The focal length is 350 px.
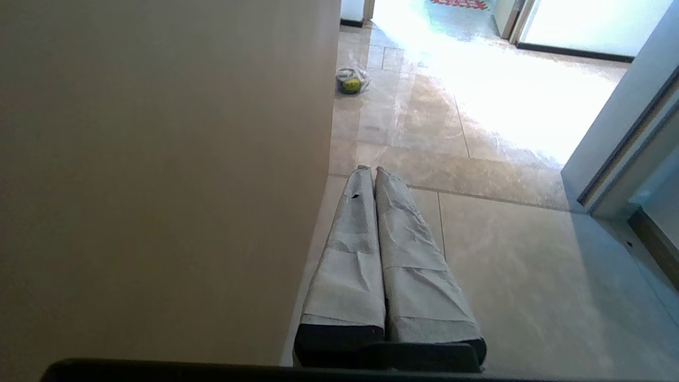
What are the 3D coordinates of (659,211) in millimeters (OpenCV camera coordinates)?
(1087, 49, 1158)

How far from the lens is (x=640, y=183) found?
3.791ft

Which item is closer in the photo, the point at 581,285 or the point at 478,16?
the point at 581,285

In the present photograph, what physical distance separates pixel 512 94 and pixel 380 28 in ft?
4.202

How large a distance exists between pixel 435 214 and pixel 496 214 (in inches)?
9.03

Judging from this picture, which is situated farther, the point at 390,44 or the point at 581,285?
the point at 390,44

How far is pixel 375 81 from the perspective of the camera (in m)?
2.003

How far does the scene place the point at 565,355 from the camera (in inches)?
34.18

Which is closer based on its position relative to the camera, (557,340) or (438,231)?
(557,340)

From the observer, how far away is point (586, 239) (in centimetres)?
118.2

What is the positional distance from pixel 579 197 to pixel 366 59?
1497mm

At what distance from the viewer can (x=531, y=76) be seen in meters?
2.252

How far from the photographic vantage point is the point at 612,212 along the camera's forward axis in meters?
1.247

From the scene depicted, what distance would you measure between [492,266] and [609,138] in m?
0.652

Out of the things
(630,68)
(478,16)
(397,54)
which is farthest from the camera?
(478,16)

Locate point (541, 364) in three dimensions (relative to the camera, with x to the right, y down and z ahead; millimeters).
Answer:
(501, 415, 847)

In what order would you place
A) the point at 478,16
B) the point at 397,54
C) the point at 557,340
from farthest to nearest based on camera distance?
1. the point at 478,16
2. the point at 397,54
3. the point at 557,340

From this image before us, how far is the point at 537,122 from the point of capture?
1.794 m

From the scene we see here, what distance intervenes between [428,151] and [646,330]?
0.918 m

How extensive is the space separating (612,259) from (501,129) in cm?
79.9

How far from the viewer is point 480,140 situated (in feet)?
5.282

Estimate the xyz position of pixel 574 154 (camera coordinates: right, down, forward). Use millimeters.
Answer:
(953, -171, 1381)

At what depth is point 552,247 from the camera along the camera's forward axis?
3.735ft
